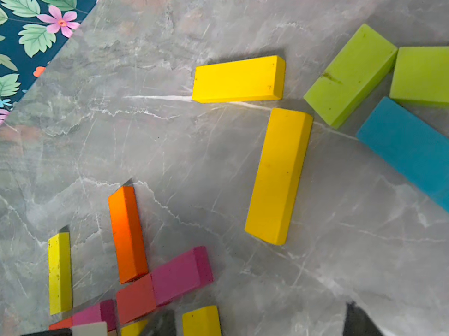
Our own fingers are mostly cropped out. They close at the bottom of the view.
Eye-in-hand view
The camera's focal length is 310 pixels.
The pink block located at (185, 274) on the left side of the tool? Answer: Yes.
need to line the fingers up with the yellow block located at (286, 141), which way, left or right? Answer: I'd say right.
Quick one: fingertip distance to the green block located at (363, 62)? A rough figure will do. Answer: 16 centimetres.
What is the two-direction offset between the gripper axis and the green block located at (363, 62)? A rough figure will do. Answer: It's 7 centimetres right and 5 centimetres up.
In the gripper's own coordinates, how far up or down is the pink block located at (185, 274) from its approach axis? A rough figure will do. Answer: It's 12 centimetres down.
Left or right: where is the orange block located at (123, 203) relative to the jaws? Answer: Confirmed: left.
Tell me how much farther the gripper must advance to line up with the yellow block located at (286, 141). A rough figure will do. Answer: Around 14 centimetres forward.
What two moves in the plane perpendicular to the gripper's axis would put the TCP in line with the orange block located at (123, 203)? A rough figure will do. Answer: Move 13 centimetres left and 11 centimetres down.
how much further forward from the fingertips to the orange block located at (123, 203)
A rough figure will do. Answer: 21 centimetres.
